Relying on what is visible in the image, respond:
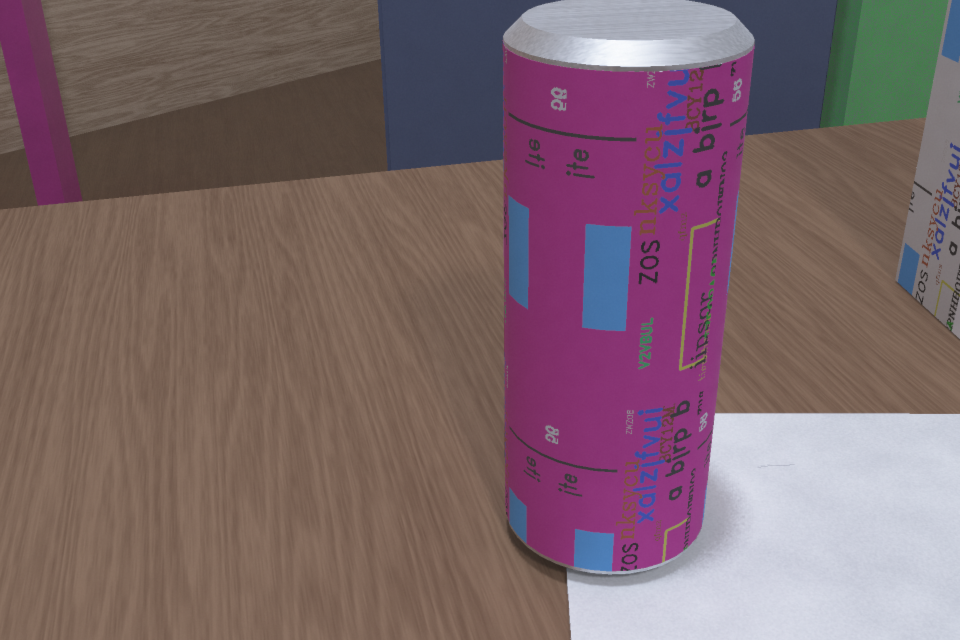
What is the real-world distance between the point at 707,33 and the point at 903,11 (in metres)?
1.696

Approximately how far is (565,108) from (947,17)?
225 millimetres

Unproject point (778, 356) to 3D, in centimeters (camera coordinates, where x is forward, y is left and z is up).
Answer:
(36.1, -10.4, -1.3)

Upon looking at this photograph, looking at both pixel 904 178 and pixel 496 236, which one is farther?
pixel 904 178

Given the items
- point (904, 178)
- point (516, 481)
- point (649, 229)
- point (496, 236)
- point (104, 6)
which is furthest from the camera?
point (104, 6)

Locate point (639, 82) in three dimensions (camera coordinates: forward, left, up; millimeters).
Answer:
(199, -31, 46)

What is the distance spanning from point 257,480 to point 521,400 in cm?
9.7

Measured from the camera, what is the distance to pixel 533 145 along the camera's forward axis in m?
0.215

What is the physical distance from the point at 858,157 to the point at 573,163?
385 mm

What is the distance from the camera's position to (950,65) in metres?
0.363

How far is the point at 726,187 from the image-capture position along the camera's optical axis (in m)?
0.219

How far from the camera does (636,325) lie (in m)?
0.223

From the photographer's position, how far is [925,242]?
15.26 inches

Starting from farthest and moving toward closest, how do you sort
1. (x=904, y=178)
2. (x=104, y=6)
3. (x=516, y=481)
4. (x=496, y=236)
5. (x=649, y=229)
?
(x=104, y=6)
(x=904, y=178)
(x=496, y=236)
(x=516, y=481)
(x=649, y=229)

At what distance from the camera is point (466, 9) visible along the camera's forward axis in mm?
1518

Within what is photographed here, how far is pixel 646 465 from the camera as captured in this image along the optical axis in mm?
241

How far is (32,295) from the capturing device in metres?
0.414

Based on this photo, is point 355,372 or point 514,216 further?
point 355,372

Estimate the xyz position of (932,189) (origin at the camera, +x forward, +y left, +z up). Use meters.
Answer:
(0.380, -0.167, 0.048)

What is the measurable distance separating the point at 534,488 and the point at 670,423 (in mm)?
39

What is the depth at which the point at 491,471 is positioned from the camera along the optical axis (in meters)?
0.304

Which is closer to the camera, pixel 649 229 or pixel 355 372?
pixel 649 229

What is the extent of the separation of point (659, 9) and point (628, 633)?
143 mm
